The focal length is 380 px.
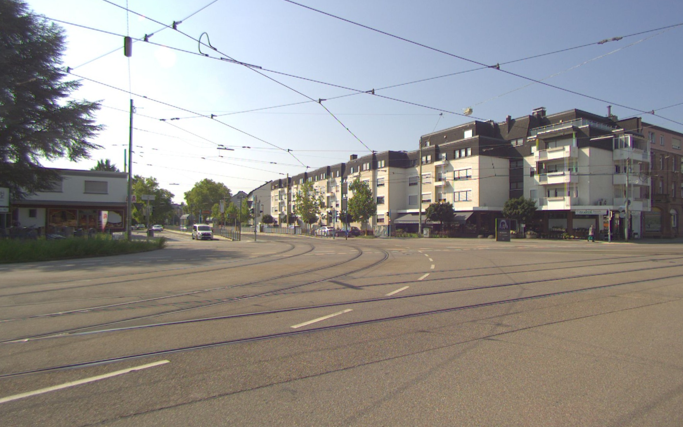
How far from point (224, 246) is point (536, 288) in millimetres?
20295

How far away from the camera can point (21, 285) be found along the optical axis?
9.27 metres

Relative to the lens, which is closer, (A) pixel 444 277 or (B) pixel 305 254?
(A) pixel 444 277

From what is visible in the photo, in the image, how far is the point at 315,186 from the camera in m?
78.6

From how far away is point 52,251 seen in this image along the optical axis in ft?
62.0

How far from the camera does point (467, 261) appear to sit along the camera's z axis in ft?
51.6

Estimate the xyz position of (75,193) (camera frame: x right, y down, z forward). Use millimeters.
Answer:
(-28548, -2102, 40569)

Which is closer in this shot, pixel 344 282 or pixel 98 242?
pixel 344 282

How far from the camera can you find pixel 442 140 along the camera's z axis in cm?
5776

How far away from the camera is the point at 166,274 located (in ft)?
37.0

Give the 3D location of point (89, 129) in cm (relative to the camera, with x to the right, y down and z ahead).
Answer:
(-1893, -602, 2849)

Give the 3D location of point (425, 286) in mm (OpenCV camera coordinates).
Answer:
(2079, 1734, 9431)

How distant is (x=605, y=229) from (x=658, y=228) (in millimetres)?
11043

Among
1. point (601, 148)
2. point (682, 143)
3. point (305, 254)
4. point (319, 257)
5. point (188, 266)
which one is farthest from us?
point (682, 143)

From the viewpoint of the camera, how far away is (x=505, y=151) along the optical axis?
5154cm

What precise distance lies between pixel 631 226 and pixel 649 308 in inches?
2046

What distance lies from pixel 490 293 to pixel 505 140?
1898 inches

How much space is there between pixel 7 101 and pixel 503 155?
167 ft

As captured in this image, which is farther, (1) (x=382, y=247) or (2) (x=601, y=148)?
(2) (x=601, y=148)

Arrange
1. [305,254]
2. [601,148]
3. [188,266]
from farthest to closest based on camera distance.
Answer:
[601,148] > [305,254] > [188,266]

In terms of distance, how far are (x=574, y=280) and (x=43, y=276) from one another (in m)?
14.9

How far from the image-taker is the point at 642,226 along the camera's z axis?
1977 inches

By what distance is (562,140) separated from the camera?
45573 millimetres
